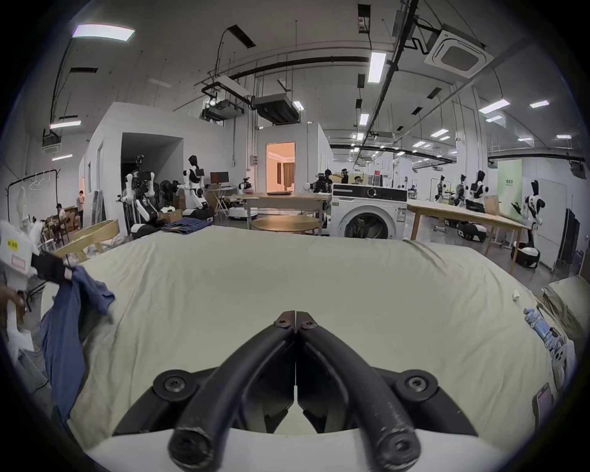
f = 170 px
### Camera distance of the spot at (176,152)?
About 395.8 centimeters.

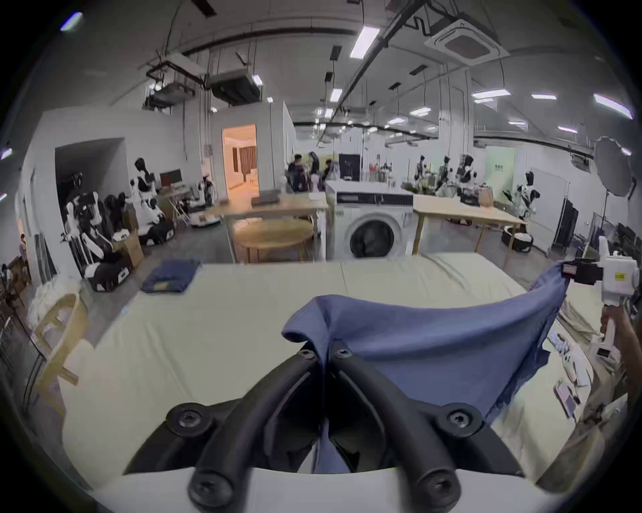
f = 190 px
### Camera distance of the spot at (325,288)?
About 73.5 centimeters.

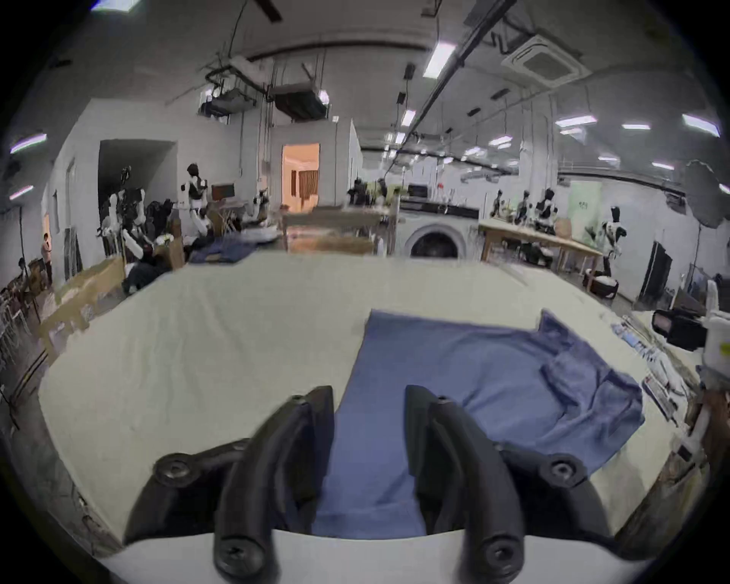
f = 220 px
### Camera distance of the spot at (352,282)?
About 69.0 centimeters.

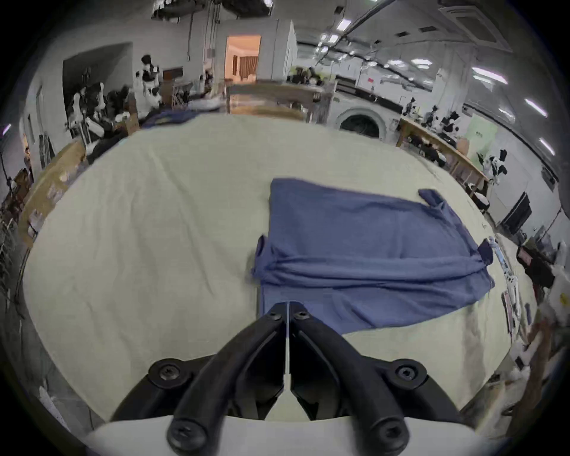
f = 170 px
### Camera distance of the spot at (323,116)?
About 114.6 centimeters.

